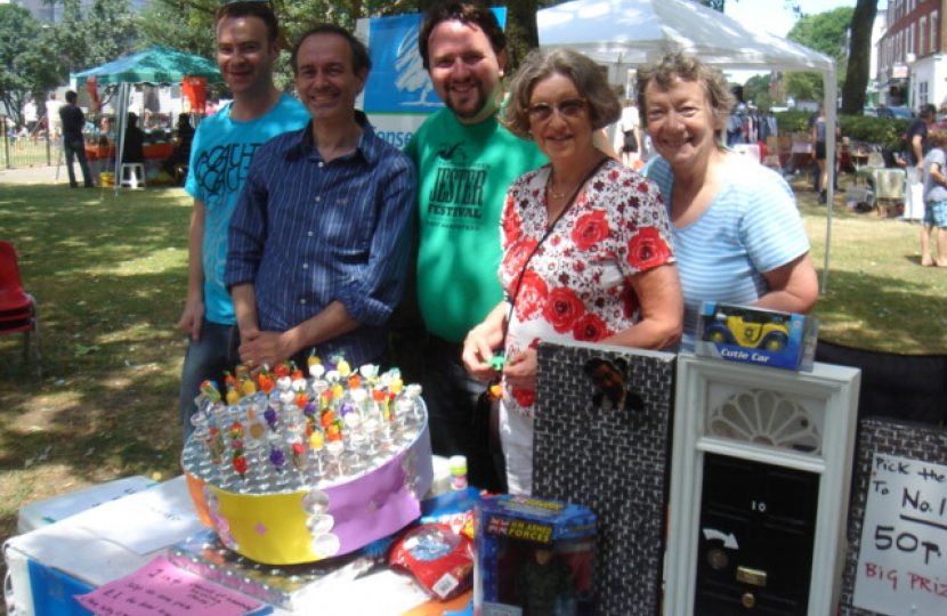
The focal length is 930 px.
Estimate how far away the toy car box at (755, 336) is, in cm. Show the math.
Opposite edges: (696, 327), (816, 345)
True span ≈ 17.0 cm
Apparent span = √((816 - 696)² + (345 - 327)²) = 121 px
Depth = focal length × true span / apparent span = 930 × 17.0 / 121 = 130.7 cm
